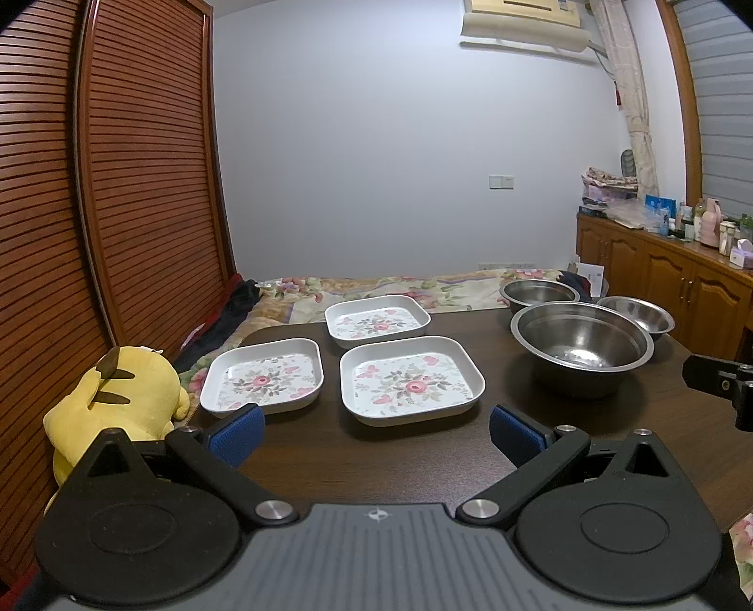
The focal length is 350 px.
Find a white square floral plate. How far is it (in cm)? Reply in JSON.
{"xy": [419, 378], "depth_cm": 40.4}
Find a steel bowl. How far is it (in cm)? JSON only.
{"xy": [584, 347], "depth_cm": 40.3}
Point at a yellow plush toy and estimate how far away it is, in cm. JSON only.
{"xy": [132, 391], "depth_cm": 59.2}
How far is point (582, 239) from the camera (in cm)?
207.9
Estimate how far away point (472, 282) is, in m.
1.502
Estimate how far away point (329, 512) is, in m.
0.060
